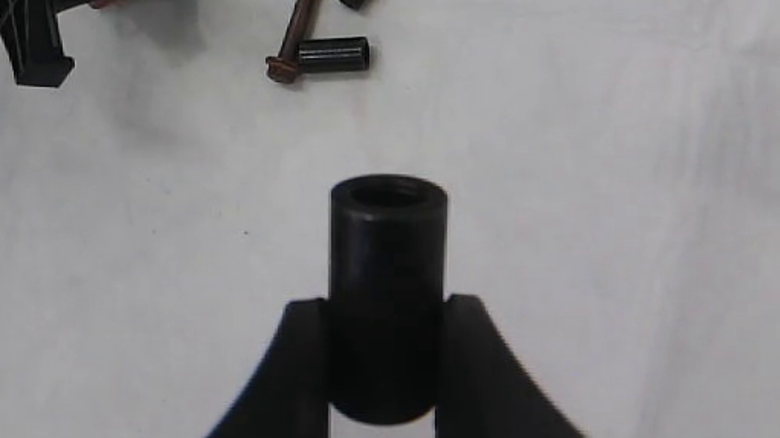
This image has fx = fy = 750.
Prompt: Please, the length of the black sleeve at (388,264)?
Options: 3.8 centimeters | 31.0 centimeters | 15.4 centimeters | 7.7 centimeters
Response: 3.8 centimeters

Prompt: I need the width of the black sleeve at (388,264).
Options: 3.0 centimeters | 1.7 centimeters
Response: 1.7 centimeters

